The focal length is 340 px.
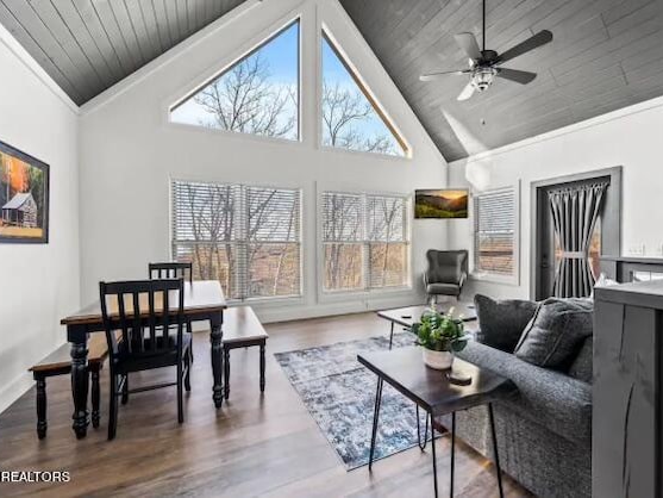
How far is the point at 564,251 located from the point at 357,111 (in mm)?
3807

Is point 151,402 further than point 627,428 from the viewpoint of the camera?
Yes

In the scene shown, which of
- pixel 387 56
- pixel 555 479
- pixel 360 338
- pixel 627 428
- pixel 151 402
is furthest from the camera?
pixel 387 56

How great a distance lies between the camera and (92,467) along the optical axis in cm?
193

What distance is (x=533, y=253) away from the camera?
494 cm

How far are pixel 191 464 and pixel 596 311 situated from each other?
6.87 ft

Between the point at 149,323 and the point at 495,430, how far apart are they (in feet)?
7.10

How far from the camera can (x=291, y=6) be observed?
5.08m

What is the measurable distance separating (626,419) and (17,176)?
3.33 meters

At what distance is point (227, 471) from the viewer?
1880 mm

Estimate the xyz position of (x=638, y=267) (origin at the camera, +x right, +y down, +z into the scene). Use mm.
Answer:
(1345, 81, 1451)

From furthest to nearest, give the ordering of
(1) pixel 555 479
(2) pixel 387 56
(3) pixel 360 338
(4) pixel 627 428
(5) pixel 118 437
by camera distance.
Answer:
(2) pixel 387 56, (3) pixel 360 338, (5) pixel 118 437, (1) pixel 555 479, (4) pixel 627 428

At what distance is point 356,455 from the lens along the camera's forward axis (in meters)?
1.98

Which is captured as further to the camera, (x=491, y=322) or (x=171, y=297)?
(x=171, y=297)

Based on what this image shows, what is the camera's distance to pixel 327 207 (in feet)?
18.0

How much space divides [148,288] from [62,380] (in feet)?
5.70

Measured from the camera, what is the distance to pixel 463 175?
6.15 metres

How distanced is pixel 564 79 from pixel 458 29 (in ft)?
4.69

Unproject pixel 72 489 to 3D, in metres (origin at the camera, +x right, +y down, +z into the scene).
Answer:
(-1.29, 1.20, 1.77)

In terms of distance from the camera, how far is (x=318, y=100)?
17.5 ft

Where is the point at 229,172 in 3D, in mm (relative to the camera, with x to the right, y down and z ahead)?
(-1390, -1051, 4782)

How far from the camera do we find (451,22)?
431cm

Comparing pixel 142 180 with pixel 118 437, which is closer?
pixel 118 437
